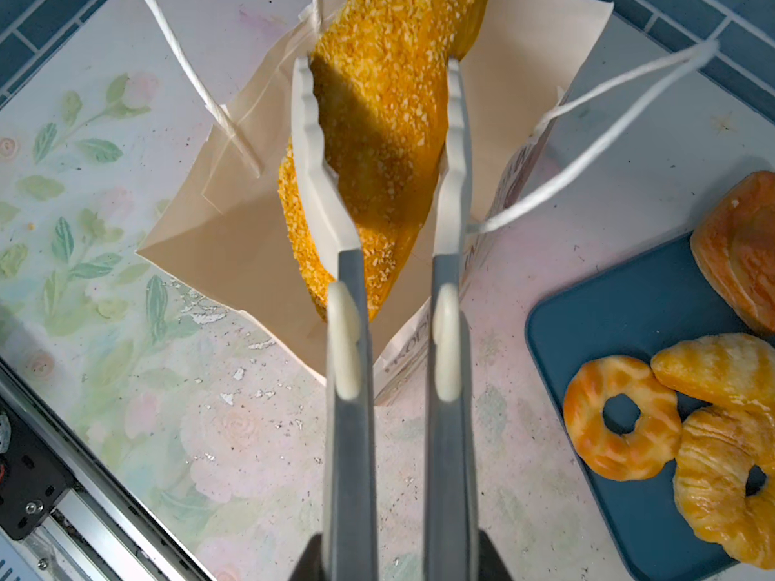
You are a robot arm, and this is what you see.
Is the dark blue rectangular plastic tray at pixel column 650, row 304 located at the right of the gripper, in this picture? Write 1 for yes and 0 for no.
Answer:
1
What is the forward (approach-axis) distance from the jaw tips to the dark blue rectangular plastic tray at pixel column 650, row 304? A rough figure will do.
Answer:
33 cm.
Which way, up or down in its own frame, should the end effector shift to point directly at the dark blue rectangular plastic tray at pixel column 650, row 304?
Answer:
Down.
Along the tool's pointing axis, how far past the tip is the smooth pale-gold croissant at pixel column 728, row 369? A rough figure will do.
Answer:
24 cm.
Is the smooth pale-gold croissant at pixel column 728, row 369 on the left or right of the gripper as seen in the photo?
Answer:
Right.
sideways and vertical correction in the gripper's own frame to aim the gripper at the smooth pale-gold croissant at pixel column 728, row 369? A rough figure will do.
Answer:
29 cm to the right / 12 cm down.
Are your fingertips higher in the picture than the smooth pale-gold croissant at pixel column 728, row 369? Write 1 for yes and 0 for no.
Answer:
0.
